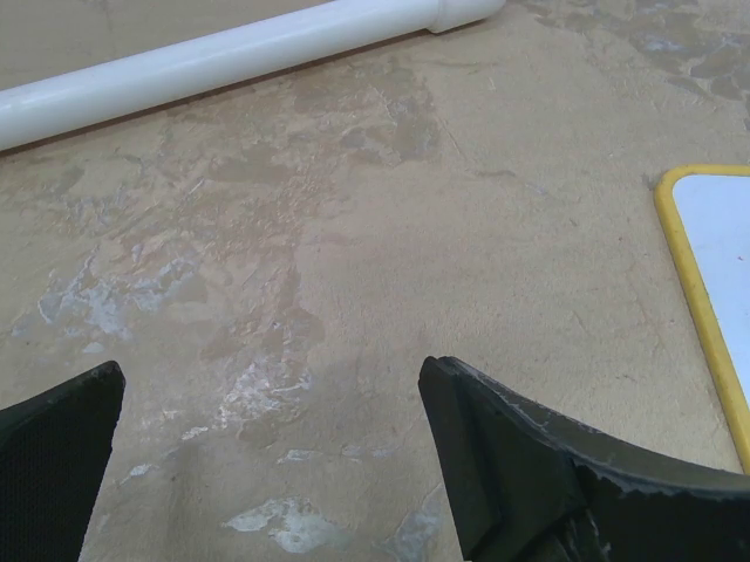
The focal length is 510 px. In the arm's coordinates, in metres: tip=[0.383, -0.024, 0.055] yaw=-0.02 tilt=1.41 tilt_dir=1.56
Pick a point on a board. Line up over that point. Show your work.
Board: pixel (725, 205)
Spot straight below the gripper: (291, 413)
Offset right in the image ≈ 0.190 m
Offset up in the image ≈ 0.088 m
Image right, in the arm's axes = (cos(yaw), sin(yaw)) = (cos(-0.02), sin(-0.02)) = (1.000, -0.020)
Image up, in the arm's axes = (-sin(yaw), cos(yaw)) = (0.020, 1.000)
Move = offset right * image right + offset up * image up = 0.190 * (1.000, -0.020) + 0.088 * (0.020, 1.000) = (0.192, 0.084) m
New position = tip + move = (0.383, -0.024) + (0.192, 0.084) = (0.575, 0.060) m
Distance to move = sqrt(0.192^2 + 0.084^2) = 0.210 m
Lined up before the move (within 0.02 m)? 0.210 >= 0.02, so no
